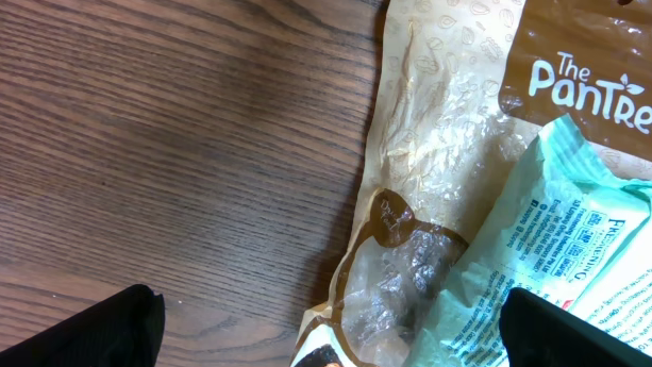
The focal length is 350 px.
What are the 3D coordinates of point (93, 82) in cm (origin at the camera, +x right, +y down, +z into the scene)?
(-9.9, -4.3, 14.4)

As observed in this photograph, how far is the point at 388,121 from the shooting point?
128 mm

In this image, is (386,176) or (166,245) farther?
(166,245)

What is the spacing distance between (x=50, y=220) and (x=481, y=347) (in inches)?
7.86

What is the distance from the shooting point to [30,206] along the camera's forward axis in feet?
0.544

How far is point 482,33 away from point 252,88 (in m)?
0.088

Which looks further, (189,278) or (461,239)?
(189,278)

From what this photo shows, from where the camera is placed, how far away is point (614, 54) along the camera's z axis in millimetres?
119

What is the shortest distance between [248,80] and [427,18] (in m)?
0.072

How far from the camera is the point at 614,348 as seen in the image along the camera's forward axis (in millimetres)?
63

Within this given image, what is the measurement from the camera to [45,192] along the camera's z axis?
6.41 inches

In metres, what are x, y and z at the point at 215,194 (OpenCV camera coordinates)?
(-0.052, 0.005, 0.160)

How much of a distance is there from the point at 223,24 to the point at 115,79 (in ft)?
0.173

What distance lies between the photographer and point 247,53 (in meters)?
0.139

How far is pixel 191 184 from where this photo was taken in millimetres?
159

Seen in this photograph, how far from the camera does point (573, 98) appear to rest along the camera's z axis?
0.380 feet

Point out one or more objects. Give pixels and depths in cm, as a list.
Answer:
- mint-green packet [577, 257]: 9.5 cm
- brown snack bag [449, 183]: 12.3 cm
